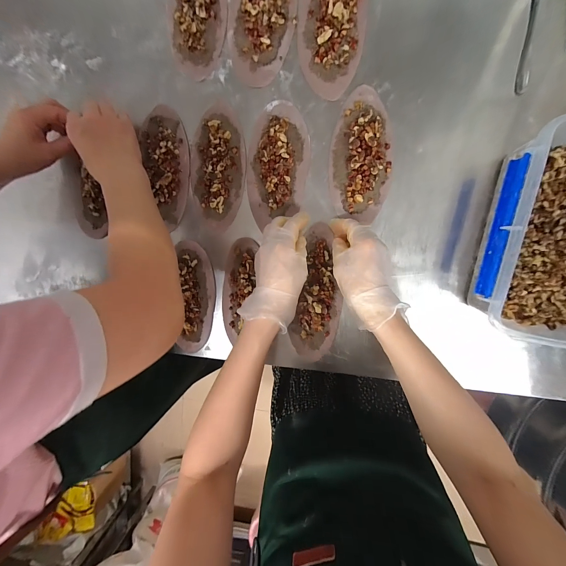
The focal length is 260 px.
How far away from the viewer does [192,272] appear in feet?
1.409

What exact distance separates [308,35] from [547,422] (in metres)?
0.955

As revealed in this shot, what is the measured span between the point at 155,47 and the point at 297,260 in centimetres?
39.5

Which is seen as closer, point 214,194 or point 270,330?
point 270,330

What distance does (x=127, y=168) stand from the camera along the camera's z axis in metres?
0.349

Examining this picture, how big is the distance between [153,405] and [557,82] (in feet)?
2.536

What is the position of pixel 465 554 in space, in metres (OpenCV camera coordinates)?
(0.263, 0.392, 0.376)

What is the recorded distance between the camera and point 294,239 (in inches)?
13.28

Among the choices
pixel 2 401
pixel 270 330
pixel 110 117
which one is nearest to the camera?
pixel 2 401

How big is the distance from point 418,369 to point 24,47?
745mm

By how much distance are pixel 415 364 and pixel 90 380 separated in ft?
1.032

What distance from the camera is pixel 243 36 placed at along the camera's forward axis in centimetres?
37.2

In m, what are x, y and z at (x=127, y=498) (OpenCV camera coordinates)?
(-0.765, 1.062, 1.289)

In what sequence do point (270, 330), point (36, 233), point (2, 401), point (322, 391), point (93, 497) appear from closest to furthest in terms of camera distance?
point (2, 401) → point (270, 330) → point (36, 233) → point (322, 391) → point (93, 497)

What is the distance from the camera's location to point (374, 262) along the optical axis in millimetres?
315

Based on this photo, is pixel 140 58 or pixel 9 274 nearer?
pixel 140 58

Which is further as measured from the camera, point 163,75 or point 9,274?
point 9,274

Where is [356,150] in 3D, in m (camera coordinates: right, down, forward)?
(0.103, -0.187, 0.368)

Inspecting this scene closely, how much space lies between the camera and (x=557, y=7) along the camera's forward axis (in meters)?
0.329

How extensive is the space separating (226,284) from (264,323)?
5.76 inches

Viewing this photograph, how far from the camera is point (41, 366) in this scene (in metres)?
0.170

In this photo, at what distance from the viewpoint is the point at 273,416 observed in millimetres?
708

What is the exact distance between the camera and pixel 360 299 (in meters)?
0.308
